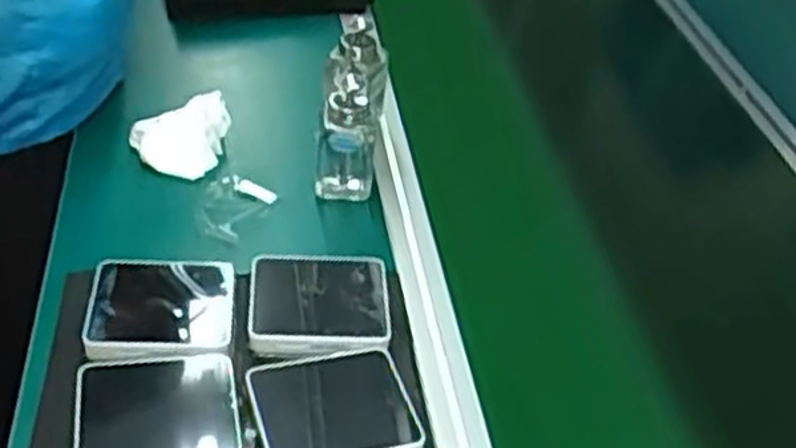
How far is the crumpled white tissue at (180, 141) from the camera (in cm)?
93.8
